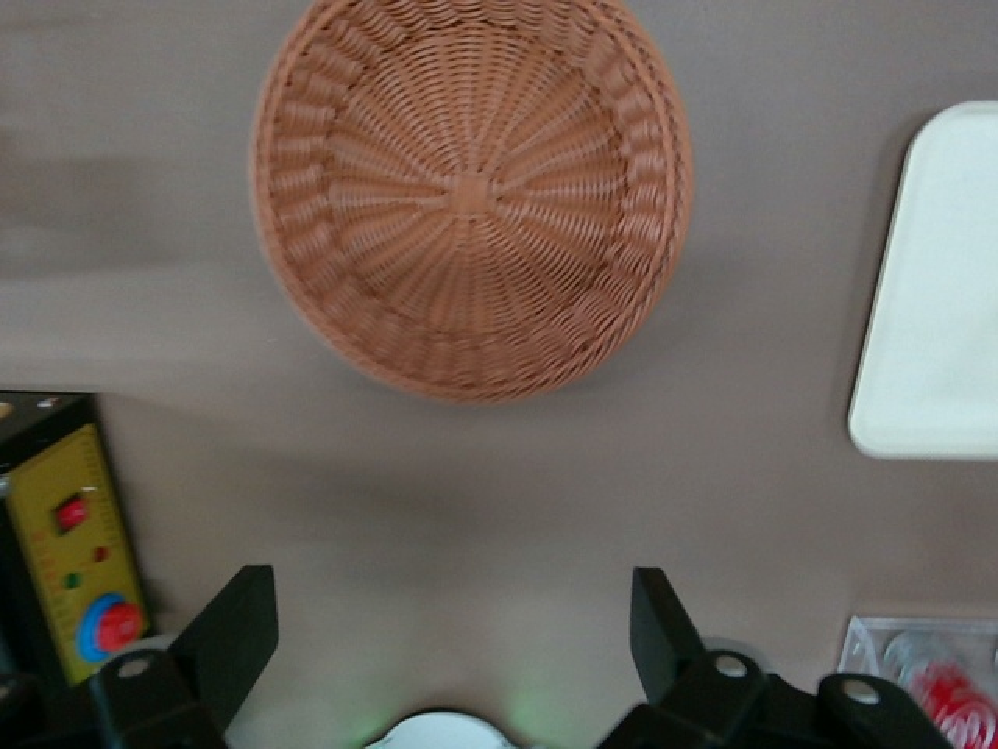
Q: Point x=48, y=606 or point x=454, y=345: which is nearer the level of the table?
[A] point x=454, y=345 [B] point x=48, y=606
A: A
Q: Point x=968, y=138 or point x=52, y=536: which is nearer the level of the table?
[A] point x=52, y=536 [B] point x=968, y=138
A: B
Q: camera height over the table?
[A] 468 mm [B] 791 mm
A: A
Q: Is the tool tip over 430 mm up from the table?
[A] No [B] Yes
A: A
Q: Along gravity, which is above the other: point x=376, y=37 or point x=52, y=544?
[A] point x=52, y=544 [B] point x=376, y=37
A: A
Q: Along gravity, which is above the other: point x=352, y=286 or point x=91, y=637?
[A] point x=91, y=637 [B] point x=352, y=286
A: A
